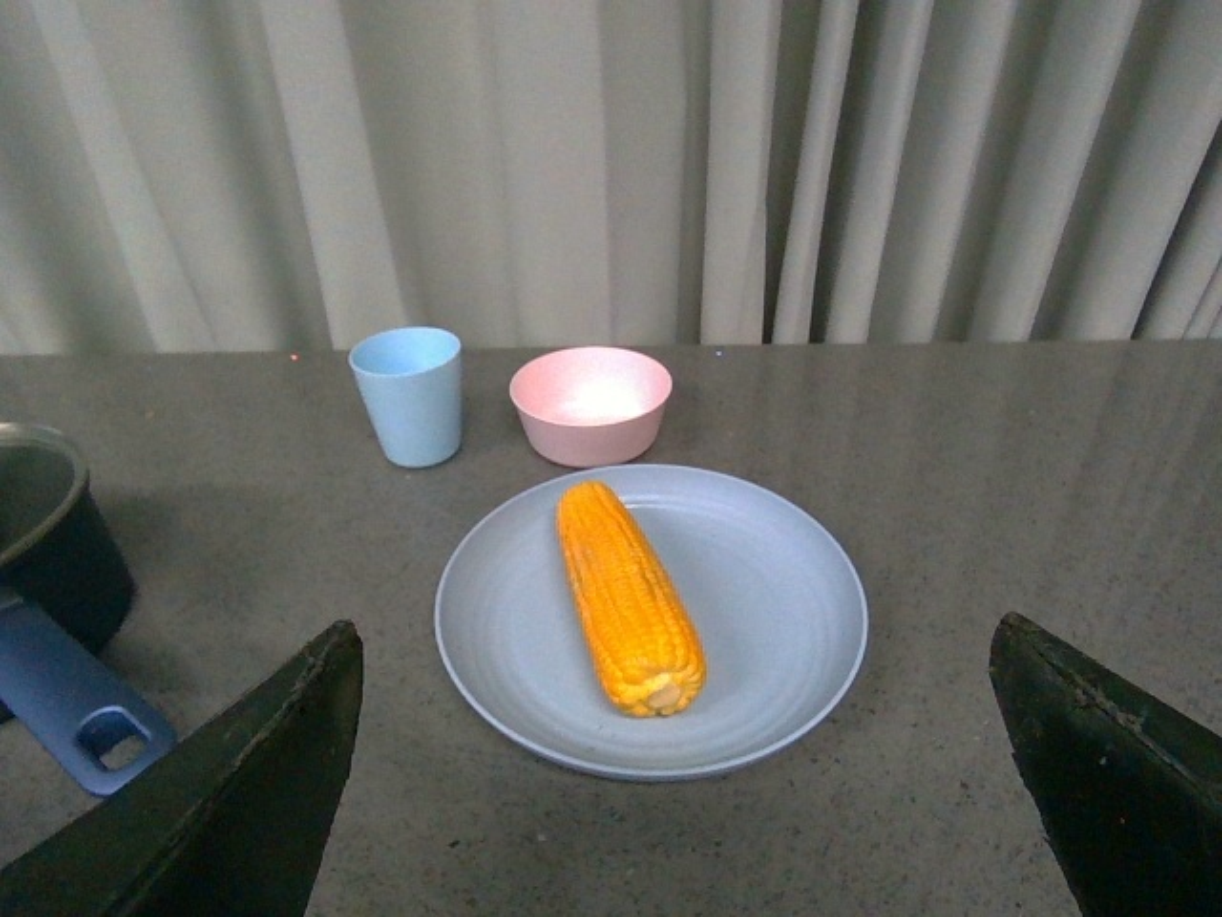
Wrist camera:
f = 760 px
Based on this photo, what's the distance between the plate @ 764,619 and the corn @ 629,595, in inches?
Approximately 3.5 in.
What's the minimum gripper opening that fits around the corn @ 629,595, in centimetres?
Best guess: 4.9 cm.
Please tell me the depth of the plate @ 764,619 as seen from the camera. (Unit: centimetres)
41.6 cm or so.
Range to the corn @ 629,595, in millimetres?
It's roughly 373 mm from the lens.
